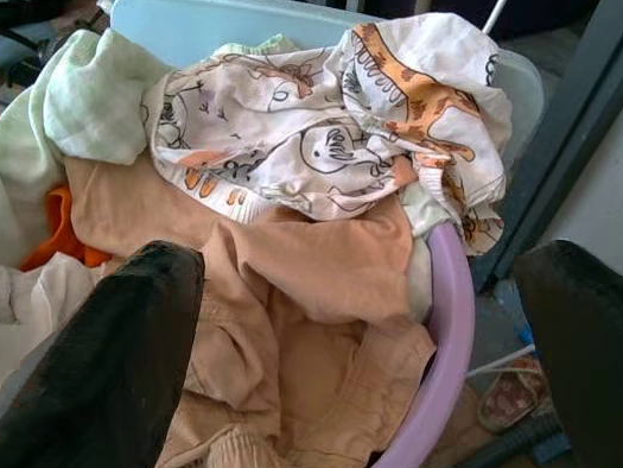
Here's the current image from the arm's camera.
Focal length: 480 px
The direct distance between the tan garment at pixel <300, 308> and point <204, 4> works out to twenty-eight centimetres.
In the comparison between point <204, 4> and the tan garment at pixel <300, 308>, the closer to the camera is the tan garment at pixel <300, 308>.
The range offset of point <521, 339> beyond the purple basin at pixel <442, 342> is sixty-three centimetres.
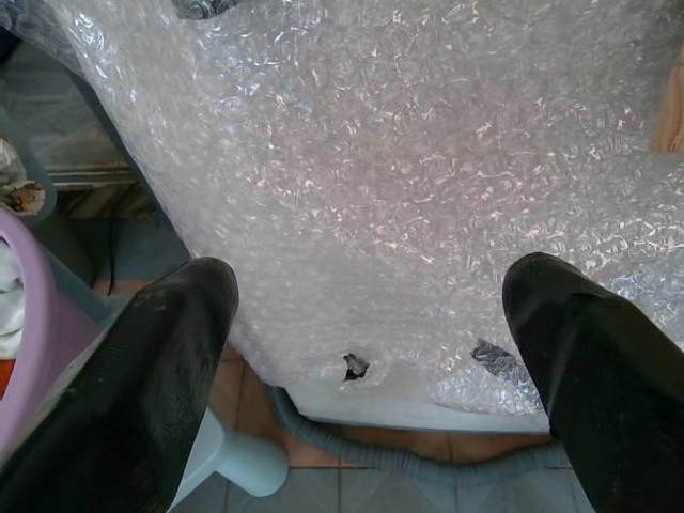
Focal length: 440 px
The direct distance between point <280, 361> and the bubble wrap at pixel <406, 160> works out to eighteen centimetres.
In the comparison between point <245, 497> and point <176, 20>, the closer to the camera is point <176, 20>.
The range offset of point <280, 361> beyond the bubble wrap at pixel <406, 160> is thirteen centimetres.
